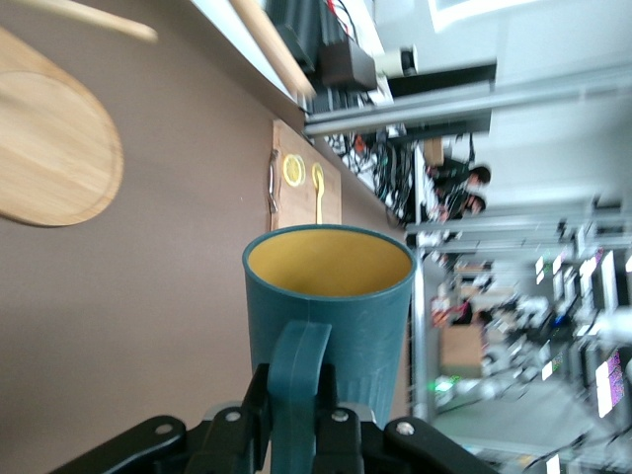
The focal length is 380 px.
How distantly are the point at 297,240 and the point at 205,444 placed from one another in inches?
4.83

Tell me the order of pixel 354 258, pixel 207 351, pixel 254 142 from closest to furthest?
1. pixel 354 258
2. pixel 207 351
3. pixel 254 142

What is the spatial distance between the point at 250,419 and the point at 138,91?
1.364 feet

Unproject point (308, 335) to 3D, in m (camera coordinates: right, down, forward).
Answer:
(-0.004, 0.036, 0.146)

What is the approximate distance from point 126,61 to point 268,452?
0.425m

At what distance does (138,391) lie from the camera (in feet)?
1.318

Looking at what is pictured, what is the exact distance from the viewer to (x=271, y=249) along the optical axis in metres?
0.196

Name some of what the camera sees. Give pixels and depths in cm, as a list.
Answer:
- handle (299, 380): 13.1 cm

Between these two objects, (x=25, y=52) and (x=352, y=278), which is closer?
(x=352, y=278)

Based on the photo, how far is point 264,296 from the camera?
0.515ft

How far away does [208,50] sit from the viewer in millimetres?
540

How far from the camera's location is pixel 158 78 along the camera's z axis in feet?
1.476

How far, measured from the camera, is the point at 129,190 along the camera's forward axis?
0.405m

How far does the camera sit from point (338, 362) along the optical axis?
0.157 m

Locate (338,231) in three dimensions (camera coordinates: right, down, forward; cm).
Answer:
(1.1, -0.5, 21.2)

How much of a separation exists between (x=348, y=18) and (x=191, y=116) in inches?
28.07

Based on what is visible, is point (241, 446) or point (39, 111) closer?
point (241, 446)

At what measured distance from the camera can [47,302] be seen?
32.2cm
